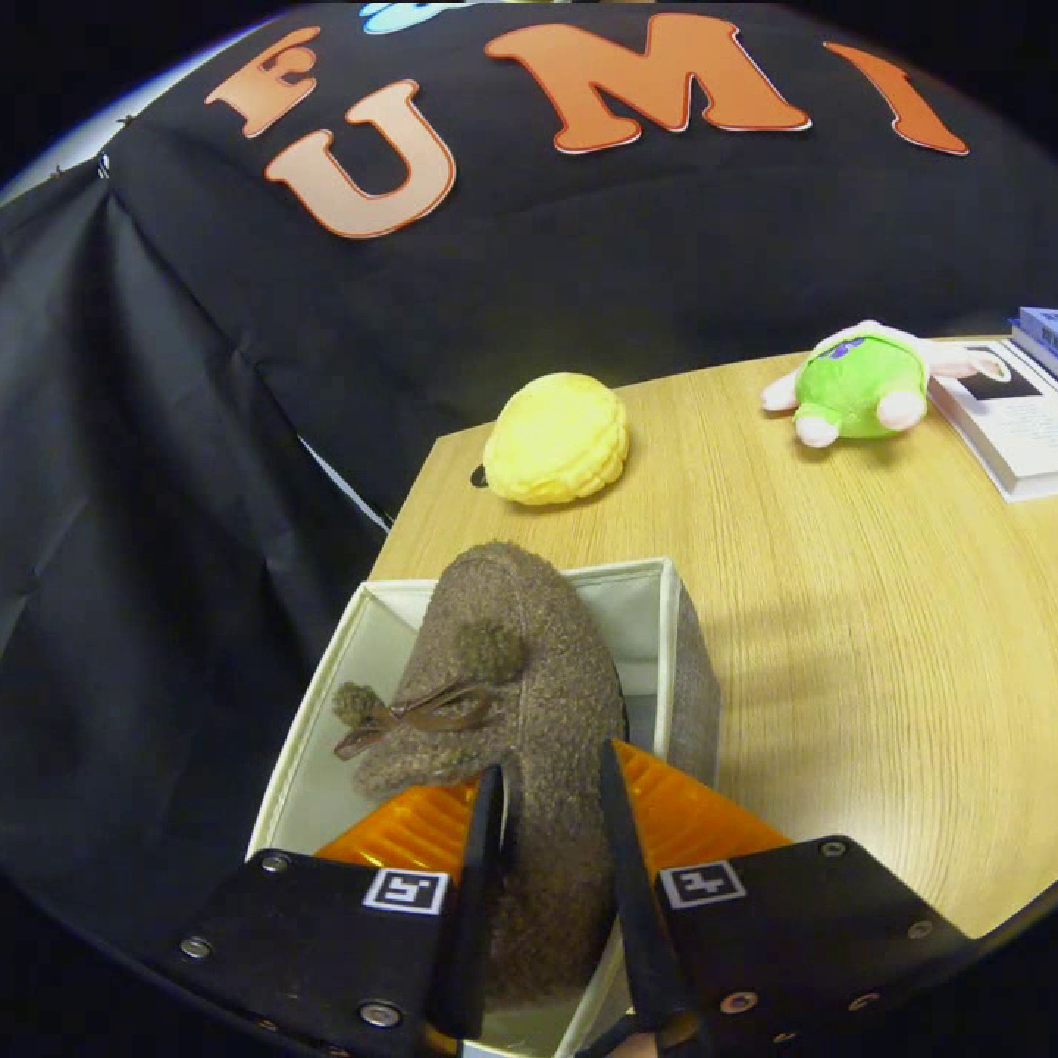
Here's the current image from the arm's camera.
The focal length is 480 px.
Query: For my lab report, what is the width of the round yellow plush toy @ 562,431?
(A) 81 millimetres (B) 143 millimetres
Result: (B) 143 millimetres
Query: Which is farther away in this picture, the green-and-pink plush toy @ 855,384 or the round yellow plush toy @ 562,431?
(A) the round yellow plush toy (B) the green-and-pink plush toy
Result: (A) the round yellow plush toy
